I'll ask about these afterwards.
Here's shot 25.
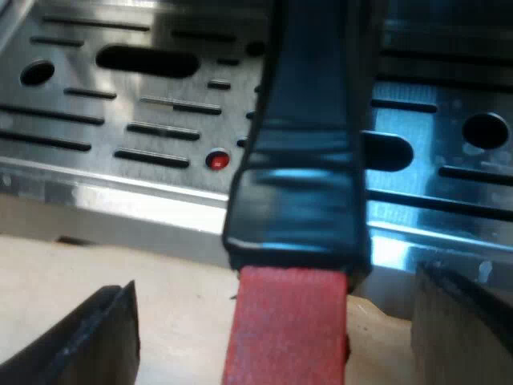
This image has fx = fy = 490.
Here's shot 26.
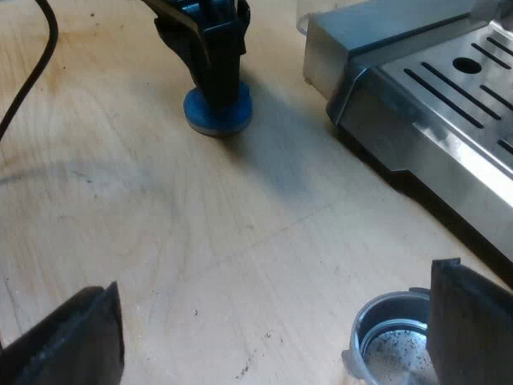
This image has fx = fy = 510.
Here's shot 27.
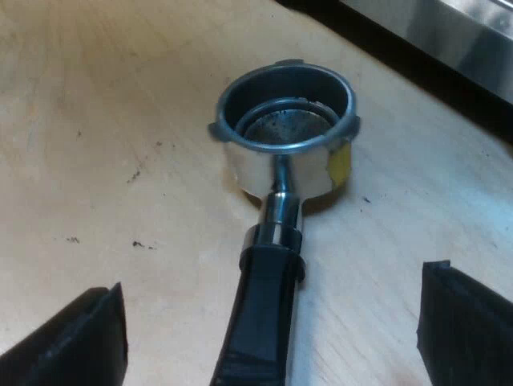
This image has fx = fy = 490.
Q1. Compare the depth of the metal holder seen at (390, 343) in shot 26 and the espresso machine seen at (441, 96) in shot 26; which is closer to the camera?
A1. the metal holder

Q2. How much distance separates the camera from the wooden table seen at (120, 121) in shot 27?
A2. 256mm

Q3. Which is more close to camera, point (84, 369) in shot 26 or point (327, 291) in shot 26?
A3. point (84, 369) in shot 26

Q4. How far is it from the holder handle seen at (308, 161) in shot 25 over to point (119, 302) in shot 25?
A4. 49mm

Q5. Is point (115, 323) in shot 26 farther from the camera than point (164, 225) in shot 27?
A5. nope

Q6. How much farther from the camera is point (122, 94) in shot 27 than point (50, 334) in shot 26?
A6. 188mm

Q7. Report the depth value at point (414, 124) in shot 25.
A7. 217mm

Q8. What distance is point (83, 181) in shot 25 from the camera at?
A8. 222mm

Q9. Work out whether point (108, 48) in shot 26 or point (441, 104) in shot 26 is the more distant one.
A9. point (108, 48) in shot 26

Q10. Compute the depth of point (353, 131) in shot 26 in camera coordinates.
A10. 347mm

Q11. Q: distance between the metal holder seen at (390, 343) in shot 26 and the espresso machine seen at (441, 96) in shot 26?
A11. 160mm

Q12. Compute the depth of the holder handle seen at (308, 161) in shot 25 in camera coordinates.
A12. 94mm

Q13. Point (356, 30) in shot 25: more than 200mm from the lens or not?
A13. nope

